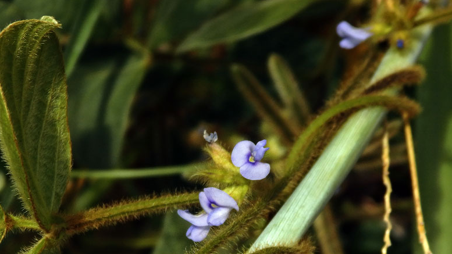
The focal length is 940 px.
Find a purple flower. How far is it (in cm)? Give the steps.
Location: (211, 214)
Endpoints: (186, 235), (227, 193)
Size in the image = sqrt((227 - 186)^2 + (235 - 193)^2) = 59 px
Real size: about 1.1 cm
Depth = focal length * real size / size in the image = 940 * 1.1 / 59 = 17.5 cm
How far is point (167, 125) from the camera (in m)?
0.306
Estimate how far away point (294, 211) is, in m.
0.185
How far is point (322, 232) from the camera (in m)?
0.249
